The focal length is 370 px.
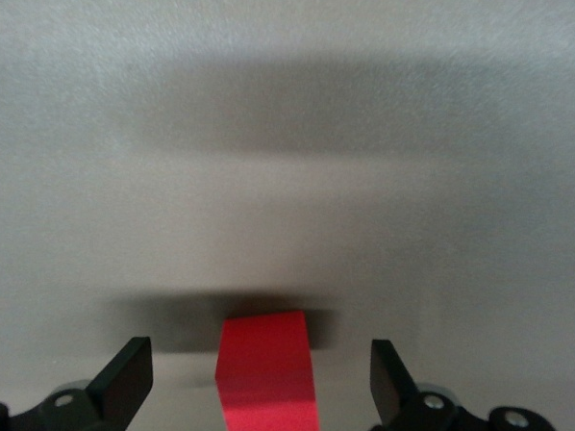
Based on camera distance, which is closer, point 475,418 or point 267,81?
point 475,418

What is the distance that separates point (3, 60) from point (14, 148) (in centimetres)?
3.0

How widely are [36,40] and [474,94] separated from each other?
14.9 cm

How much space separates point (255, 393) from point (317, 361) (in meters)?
0.05

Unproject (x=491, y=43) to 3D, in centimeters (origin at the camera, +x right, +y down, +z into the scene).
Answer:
(6.9, -5.8, 12.6)

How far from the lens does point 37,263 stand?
15.2cm

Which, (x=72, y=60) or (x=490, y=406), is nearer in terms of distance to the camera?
(x=72, y=60)

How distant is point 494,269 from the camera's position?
16.0 centimetres

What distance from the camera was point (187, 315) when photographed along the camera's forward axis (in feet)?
0.54

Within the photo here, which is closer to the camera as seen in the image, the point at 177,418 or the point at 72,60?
the point at 72,60

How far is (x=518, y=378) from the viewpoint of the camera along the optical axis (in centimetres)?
18.5

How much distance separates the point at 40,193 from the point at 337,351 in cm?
14.2

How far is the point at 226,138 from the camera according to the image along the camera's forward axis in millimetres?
135

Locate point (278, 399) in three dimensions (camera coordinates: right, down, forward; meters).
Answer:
(-0.003, 0.069, 0.137)

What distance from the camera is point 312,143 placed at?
0.448 feet

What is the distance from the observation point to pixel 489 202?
148mm

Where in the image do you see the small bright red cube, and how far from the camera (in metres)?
(265, 387), 0.136 metres

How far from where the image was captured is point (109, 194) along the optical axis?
0.14 meters
